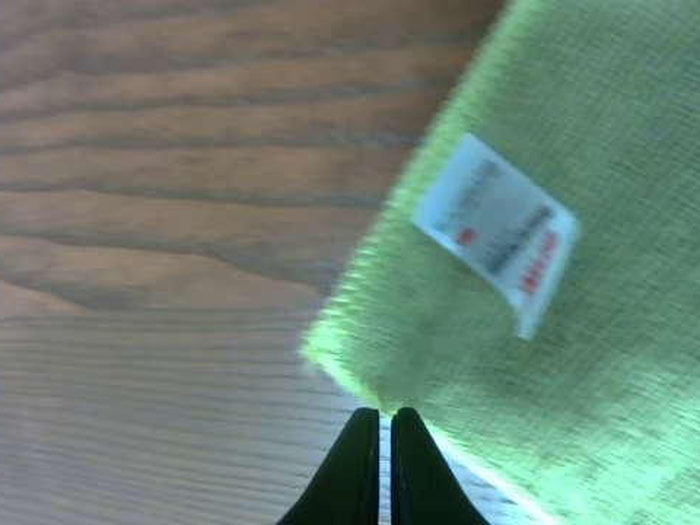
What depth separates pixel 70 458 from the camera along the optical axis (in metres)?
0.173

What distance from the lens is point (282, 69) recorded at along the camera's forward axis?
0.373 feet

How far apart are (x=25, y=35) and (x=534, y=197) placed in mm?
152

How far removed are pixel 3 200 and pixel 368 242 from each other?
0.130 metres

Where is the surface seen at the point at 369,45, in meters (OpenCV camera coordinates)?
(0.005, -0.048, 0.104)

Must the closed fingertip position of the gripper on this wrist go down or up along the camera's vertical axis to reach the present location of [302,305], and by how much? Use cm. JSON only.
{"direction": "up", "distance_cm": 2.3}

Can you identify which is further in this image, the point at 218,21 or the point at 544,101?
the point at 218,21

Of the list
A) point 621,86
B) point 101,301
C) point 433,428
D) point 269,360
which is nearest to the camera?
point 621,86

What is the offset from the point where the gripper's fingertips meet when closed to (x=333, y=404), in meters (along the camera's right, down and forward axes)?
(-0.010, 0.003, 0.030)

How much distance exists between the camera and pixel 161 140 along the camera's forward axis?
132 millimetres

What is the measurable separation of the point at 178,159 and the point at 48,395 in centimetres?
10.4

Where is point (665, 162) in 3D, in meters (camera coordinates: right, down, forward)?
(0.057, -0.018, 0.081)

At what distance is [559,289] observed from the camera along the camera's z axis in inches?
3.67

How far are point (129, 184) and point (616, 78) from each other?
125mm

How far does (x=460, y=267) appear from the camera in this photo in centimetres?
10.0

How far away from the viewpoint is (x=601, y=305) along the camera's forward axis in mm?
90

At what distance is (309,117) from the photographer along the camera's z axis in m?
0.113

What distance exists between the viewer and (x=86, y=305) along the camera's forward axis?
0.155m

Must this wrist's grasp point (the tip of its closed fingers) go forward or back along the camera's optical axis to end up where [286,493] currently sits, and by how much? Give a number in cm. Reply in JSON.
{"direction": "forward", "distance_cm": 4.2}

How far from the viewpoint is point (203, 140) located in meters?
0.126

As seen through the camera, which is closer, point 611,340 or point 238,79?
point 611,340

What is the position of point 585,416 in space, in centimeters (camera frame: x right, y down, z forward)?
(4.9, 3.2, 9.4)

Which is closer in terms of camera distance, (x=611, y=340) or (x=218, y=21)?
(x=611, y=340)

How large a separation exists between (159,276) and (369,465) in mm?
94

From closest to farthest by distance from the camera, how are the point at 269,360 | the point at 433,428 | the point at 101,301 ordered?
the point at 433,428 → the point at 269,360 → the point at 101,301

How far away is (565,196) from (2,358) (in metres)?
0.195

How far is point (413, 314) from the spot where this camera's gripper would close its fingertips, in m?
0.026
